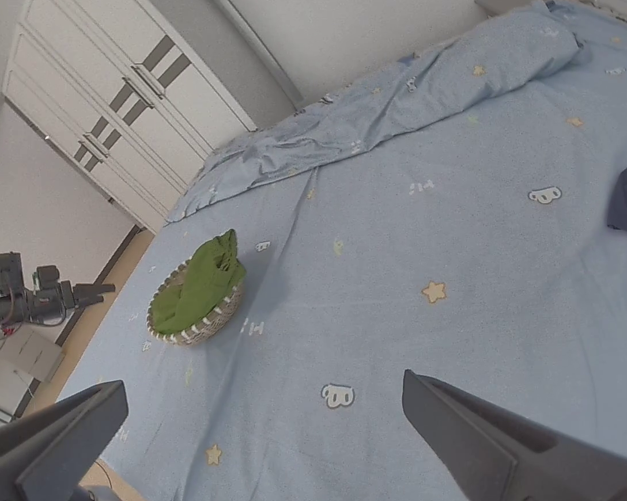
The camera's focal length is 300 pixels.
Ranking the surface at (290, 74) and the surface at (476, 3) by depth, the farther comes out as the surface at (290, 74).
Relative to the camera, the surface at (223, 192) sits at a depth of 43.2 inches.
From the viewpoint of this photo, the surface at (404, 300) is 17.7 inches away.
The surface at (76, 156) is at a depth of 72.3 inches.
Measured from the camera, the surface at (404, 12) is 49.8 inches away.
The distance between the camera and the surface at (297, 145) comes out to 36.1 inches.
